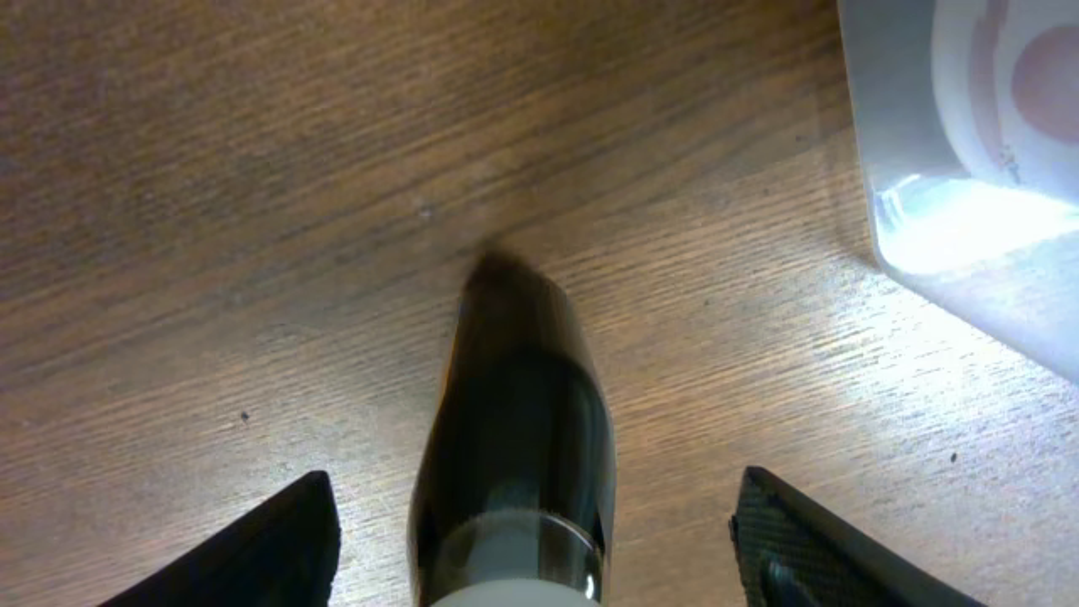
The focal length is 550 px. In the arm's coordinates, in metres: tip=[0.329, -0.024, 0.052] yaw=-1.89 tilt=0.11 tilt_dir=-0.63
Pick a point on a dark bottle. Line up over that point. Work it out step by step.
Dark bottle: pixel (511, 521)
Spot straight below the gripper: (531, 346)
Gap right in the picture: about -0.004 m
Gap up in the picture: about 0.012 m (measured in the arm's xy plane; from this camera angle, the point appears below the landing spot)
Picture right, in the arm's axes = (cos(yaw), sin(yaw)) = (cos(-1.89), sin(-1.89)) = (-0.314, -0.949)
Picture up, in the arm's axes = (-sin(yaw), cos(yaw)) = (0.949, -0.314)
Move = gap right * picture right + gap up * picture up = -0.004 * (-0.314, -0.949) + 0.012 * (0.949, -0.314) = (0.013, 0.000) m
Goal = tip + move = (0.329, -0.024) + (0.013, 0.000) = (0.342, -0.024) m
Length of the move = sqrt(0.013^2 + 0.000^2) = 0.013 m
Already lined up (within 0.02 m)? 0.013 < 0.02, so yes
